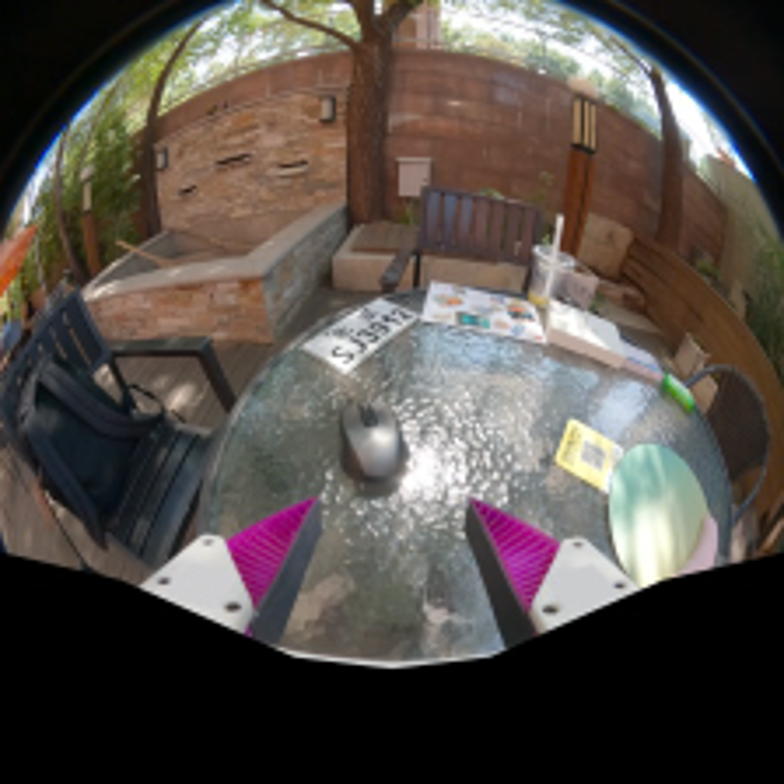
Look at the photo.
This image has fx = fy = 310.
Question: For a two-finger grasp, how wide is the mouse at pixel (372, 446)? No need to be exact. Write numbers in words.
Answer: five centimetres

